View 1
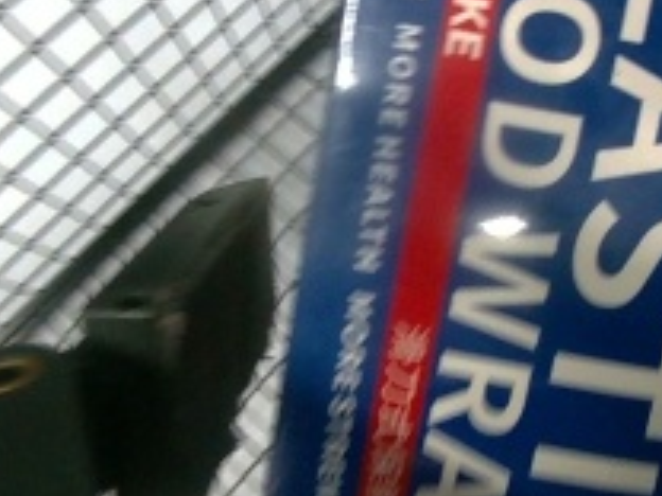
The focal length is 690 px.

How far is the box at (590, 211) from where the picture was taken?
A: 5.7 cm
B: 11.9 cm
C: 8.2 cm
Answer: A: 5.7 cm
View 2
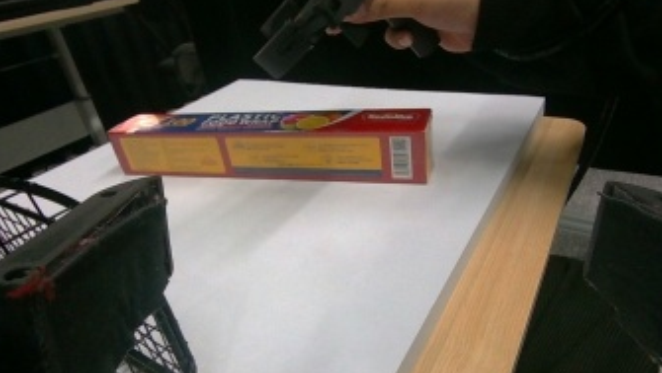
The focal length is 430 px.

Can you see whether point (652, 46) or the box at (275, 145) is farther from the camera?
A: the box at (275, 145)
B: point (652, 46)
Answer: A: the box at (275, 145)
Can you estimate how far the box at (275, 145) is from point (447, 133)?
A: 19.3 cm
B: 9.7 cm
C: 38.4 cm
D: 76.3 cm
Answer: A: 19.3 cm
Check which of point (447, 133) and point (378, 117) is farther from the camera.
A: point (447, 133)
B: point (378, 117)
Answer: A: point (447, 133)
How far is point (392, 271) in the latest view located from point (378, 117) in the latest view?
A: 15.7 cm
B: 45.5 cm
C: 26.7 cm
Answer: A: 15.7 cm
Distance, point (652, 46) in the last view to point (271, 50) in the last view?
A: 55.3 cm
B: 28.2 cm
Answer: B: 28.2 cm
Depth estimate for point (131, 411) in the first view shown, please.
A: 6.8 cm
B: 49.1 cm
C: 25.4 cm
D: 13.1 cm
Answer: A: 6.8 cm
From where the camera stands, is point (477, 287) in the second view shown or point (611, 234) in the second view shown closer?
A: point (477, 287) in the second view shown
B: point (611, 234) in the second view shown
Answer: B: point (611, 234) in the second view shown
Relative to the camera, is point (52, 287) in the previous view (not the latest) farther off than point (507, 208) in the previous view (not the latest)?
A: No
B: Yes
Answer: B: Yes
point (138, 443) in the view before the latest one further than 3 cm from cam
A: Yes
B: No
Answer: A: Yes
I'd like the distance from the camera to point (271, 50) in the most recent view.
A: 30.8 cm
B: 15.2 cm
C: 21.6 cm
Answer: A: 30.8 cm
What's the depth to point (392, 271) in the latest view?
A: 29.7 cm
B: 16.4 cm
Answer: A: 29.7 cm
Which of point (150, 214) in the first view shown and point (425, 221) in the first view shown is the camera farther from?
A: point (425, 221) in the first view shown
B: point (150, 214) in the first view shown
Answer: B: point (150, 214) in the first view shown
